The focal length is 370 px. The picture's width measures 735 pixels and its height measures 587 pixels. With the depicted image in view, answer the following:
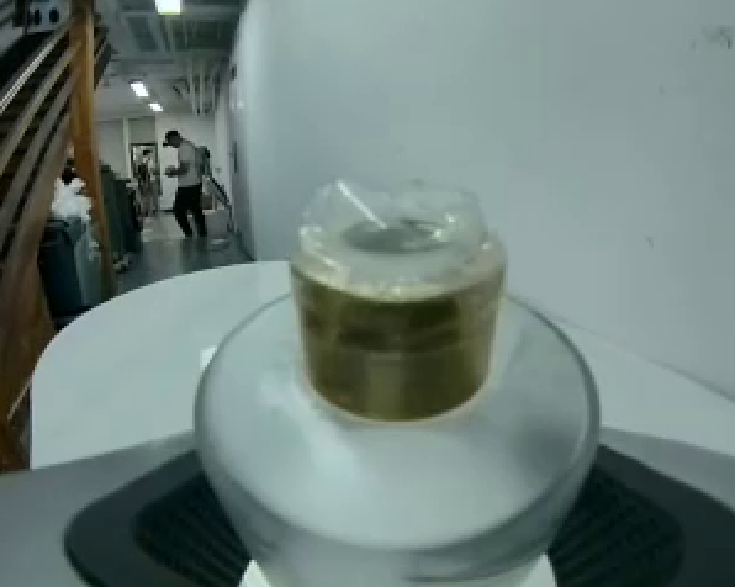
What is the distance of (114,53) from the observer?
3.466m

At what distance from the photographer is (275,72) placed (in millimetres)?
1724

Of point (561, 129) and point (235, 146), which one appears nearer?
point (561, 129)

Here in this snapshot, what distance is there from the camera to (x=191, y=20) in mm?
3245

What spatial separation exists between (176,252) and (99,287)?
166.1 cm

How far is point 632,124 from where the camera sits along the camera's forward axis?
297 millimetres

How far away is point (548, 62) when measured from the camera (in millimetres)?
364

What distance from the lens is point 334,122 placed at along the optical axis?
105.3 centimetres

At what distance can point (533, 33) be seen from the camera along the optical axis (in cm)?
36.7

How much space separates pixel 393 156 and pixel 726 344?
0.681 meters

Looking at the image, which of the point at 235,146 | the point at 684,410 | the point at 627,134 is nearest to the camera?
the point at 684,410

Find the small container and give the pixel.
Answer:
[395, 447]

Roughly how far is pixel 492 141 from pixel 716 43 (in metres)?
0.319

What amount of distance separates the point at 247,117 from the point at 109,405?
2.919 meters

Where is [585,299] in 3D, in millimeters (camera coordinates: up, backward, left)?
(-13, -407, -262)

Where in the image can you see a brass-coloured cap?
(395, 324)

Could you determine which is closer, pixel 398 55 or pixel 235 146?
pixel 398 55

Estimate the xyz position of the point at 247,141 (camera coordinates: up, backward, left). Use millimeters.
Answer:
(1230, -2831, 1005)

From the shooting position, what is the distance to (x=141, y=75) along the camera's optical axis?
370.0 cm
